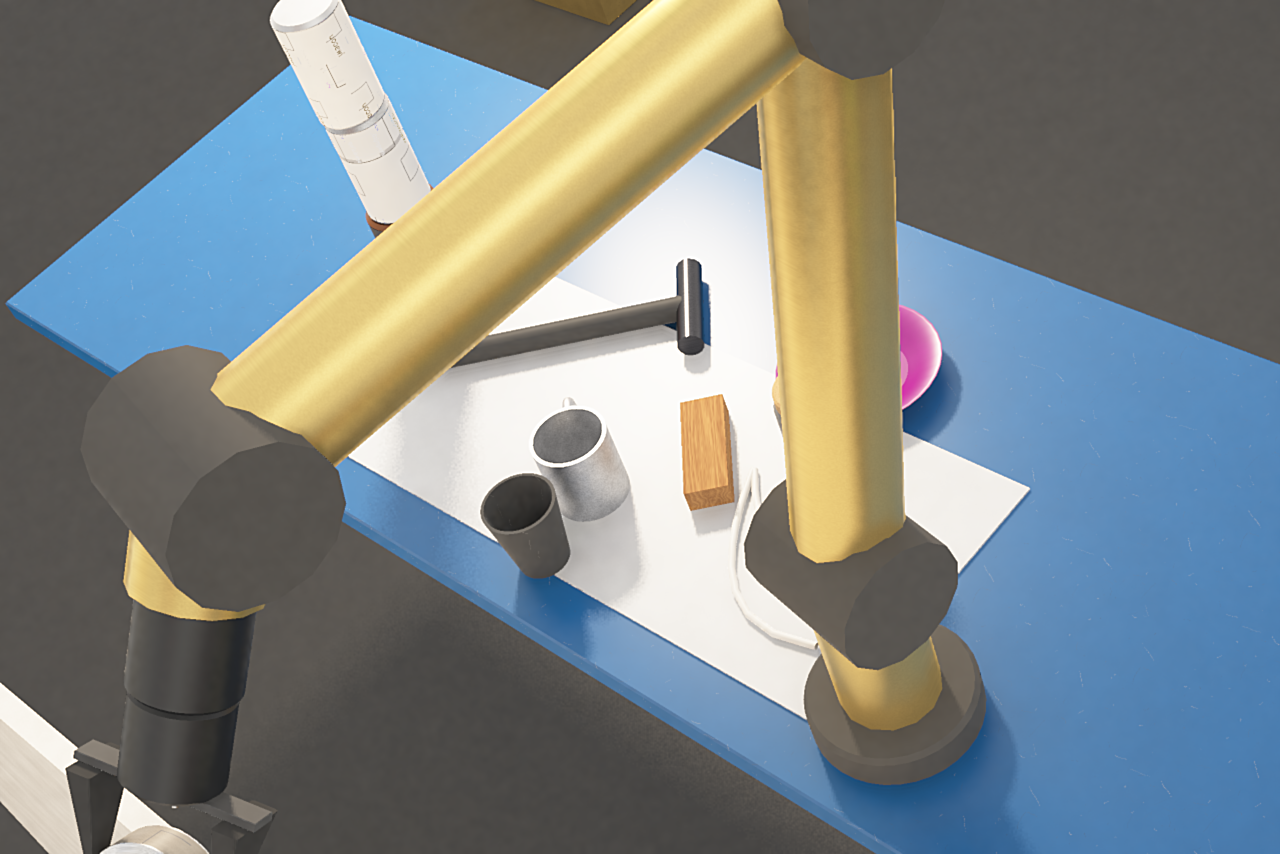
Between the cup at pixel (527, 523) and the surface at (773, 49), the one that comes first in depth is the surface at (773, 49).
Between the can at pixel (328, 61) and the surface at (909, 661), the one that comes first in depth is the surface at (909, 661).
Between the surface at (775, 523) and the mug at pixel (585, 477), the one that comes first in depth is the surface at (775, 523).
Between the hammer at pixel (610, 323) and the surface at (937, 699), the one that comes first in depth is the surface at (937, 699).
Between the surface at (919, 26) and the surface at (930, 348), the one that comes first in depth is the surface at (919, 26).
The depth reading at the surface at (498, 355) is 2.0 meters.
